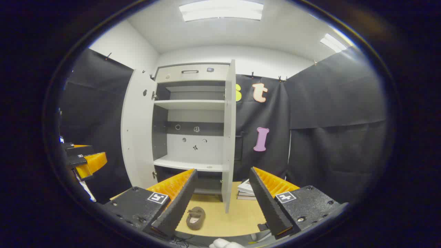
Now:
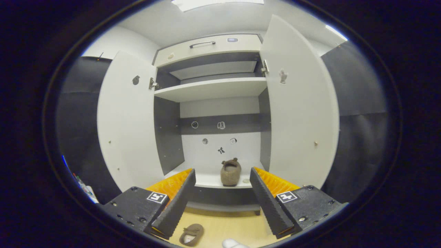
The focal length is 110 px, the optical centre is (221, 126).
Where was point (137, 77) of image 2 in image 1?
[145, 90]
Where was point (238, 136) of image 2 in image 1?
[208, 138]
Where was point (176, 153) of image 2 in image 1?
[162, 147]
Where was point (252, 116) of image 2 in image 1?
[218, 125]
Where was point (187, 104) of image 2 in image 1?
[174, 111]
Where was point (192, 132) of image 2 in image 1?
[175, 132]
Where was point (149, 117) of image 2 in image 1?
[149, 119]
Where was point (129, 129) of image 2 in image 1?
[139, 126]
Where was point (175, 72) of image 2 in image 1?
[169, 87]
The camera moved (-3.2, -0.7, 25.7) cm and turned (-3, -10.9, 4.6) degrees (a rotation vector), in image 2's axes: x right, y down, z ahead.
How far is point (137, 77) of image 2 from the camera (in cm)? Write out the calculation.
In image 1: (145, 90)
Lens distortion: too large to triangulate
Depth ≈ 27.3 cm
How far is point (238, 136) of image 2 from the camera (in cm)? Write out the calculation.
In image 1: (208, 138)
Lens distortion: small
With the camera's turn undone = (208, 138) rotated by (3, 10.9, -4.6) degrees = (230, 132)
Shift in x = 230 - 238 = -8 px, too small to triangulate
Depth ≈ 63.9 cm
